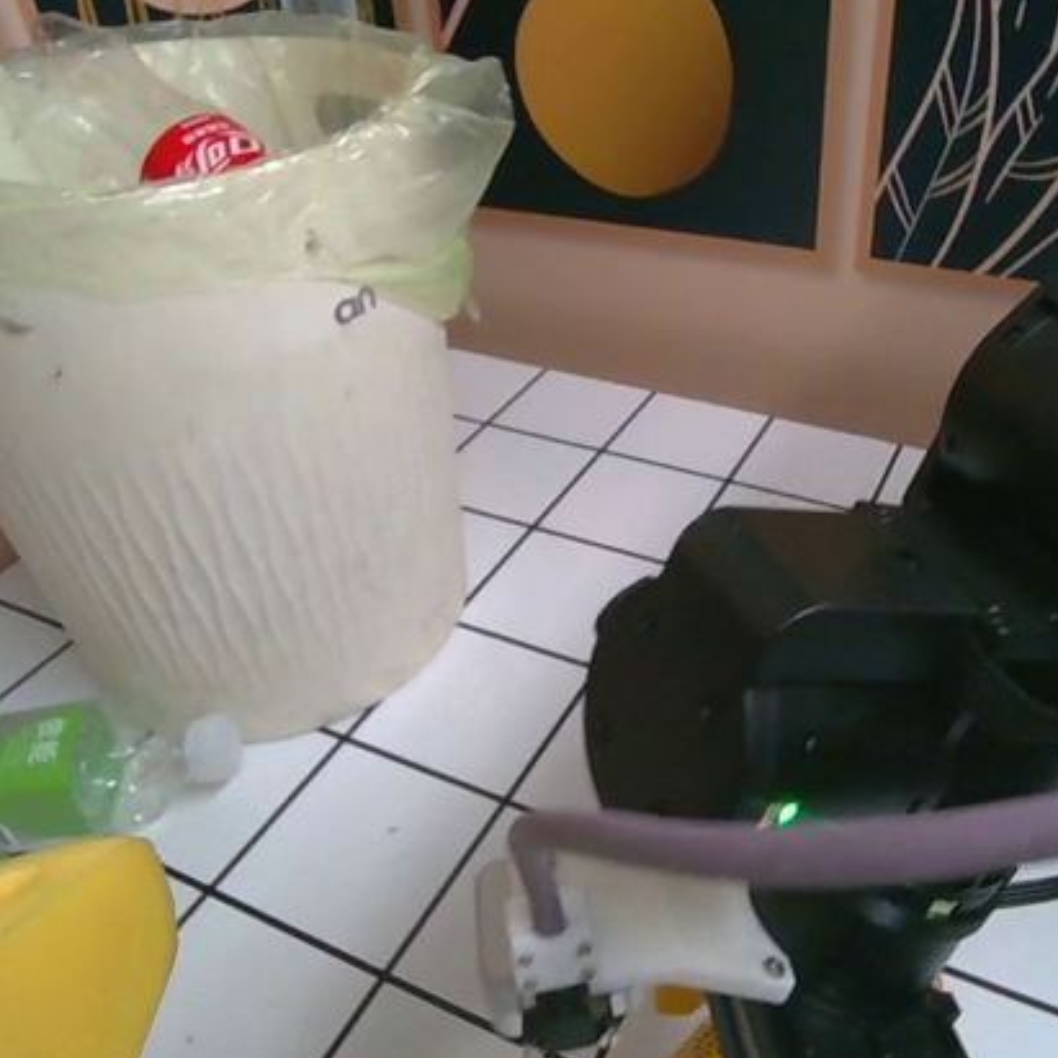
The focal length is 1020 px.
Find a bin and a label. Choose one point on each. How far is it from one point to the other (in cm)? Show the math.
Bin: at (181, 384), depth ≈ 39.7 cm
Label: at (204, 142), depth ≈ 45.3 cm
Difference across the image ≈ 11.7 cm
Depth difference = 45.3 - 39.7 = 5.6 cm
Distance = √(difference across the image² + depth difference²) = √(11.7² + 5.6²) = 13.0 cm
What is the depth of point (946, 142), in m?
0.686
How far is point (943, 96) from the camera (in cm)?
67.2
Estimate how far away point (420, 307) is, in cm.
46.9
